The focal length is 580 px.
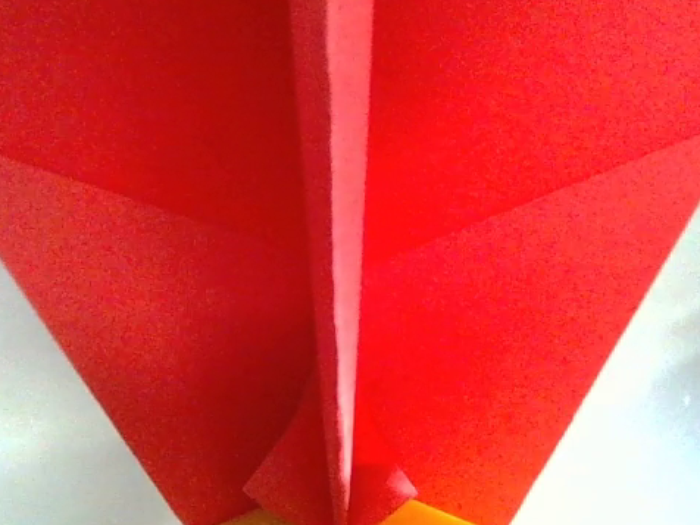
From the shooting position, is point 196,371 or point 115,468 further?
point 115,468

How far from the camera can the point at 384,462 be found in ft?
0.221

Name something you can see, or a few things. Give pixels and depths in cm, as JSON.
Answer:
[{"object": "plane", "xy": [156, 168], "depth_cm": 5.6}]

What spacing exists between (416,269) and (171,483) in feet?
0.145

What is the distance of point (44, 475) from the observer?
95 millimetres

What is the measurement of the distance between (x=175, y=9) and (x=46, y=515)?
8.8 centimetres

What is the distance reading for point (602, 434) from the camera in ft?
0.395

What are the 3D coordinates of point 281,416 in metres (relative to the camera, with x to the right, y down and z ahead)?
(-0.008, 0.018, 0.065)

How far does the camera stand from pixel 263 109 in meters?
0.054

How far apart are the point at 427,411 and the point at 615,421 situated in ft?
0.232

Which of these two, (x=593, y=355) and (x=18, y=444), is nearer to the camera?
(x=593, y=355)

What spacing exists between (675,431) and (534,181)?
0.096m

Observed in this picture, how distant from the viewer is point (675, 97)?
0.058 m

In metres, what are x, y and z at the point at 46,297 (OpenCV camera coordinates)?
(-0.033, 0.004, 0.061)

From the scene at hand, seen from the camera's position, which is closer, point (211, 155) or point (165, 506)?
point (211, 155)

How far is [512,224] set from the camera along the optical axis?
6.0 centimetres

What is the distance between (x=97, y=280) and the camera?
60 mm

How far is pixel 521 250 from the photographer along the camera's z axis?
0.062 metres
